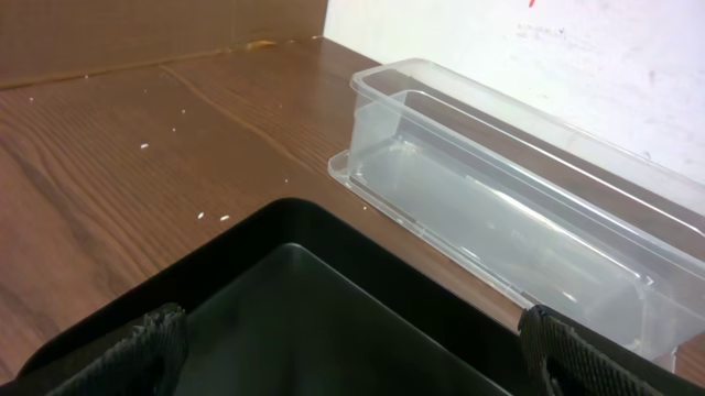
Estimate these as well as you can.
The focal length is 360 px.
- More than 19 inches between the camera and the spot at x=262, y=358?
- No.
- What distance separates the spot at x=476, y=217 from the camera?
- Roughly 11.5 inches.
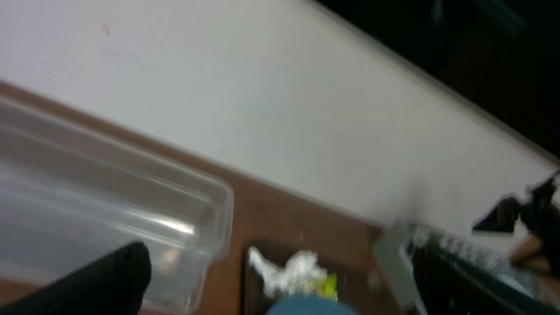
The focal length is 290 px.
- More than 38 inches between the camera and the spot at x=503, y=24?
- No.
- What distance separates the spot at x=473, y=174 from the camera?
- Roughly 30.1 inches.
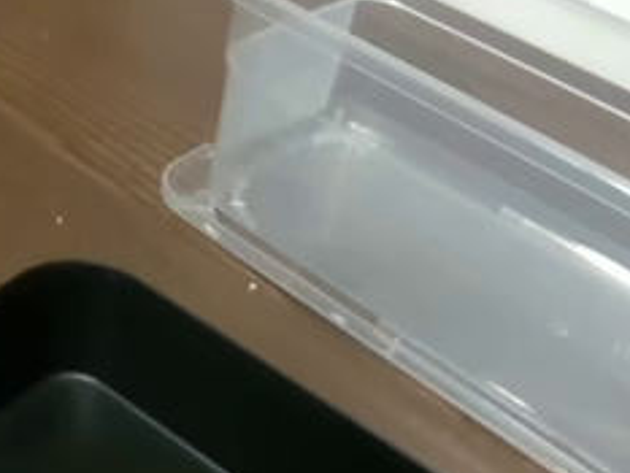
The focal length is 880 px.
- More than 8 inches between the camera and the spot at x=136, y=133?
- Yes.
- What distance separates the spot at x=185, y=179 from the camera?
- Roughly 14.1 inches.
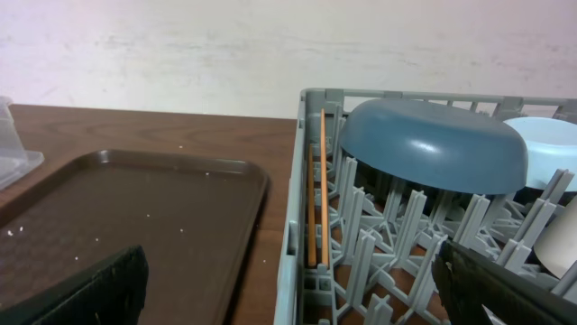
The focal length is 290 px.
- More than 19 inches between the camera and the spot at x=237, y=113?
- Yes.
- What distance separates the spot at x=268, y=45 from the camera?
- Roughly 21.7 inches.
